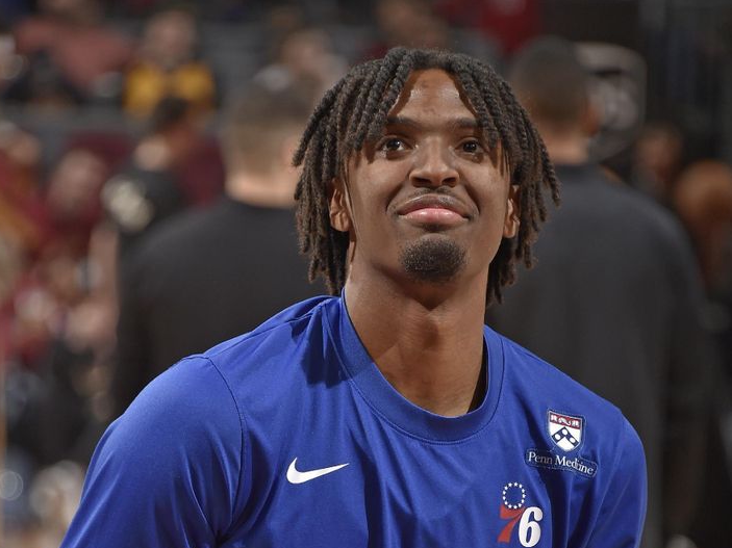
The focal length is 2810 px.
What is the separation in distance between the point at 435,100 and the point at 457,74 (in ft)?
0.28

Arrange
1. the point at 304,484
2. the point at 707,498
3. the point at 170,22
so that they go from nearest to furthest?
the point at 304,484 < the point at 707,498 < the point at 170,22

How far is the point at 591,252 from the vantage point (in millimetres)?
7643

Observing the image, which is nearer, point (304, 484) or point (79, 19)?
point (304, 484)

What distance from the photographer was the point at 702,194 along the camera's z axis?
1509cm

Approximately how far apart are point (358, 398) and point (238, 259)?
3.53m

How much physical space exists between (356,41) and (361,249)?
19137 mm

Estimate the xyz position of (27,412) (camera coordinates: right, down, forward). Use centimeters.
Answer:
(-197, 80, 1629)

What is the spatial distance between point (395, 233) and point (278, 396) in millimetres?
314

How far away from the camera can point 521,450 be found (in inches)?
173

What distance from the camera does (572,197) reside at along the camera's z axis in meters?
7.80

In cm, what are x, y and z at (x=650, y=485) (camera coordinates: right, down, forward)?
(80, 59, 789)

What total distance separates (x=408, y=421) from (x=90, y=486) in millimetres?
529

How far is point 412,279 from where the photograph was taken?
426cm

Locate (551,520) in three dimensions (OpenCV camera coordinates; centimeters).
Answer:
(29, 39, 440)

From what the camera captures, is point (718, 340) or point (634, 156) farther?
point (718, 340)

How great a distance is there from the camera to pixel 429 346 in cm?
441

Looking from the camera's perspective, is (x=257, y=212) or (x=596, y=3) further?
(x=596, y=3)

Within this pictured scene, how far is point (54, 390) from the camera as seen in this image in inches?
636

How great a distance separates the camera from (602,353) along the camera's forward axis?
756 cm

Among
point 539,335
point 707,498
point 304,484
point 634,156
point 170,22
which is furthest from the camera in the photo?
point 170,22

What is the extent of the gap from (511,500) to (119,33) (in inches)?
773

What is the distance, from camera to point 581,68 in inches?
322
